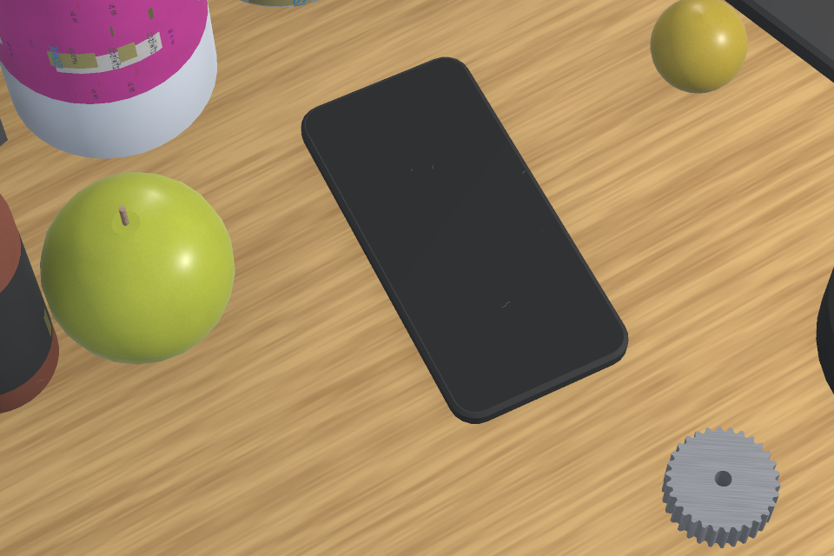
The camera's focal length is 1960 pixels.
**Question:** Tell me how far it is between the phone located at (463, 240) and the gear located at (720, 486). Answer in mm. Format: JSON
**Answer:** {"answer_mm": 143}

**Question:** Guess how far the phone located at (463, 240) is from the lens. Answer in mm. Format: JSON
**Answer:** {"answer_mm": 778}

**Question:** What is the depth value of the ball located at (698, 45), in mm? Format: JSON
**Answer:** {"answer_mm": 789}

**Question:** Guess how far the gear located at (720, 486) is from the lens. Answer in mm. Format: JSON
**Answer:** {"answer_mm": 717}

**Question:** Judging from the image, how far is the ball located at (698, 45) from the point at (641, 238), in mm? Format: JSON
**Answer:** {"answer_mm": 81}

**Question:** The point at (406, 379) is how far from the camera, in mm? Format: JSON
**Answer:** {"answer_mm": 757}

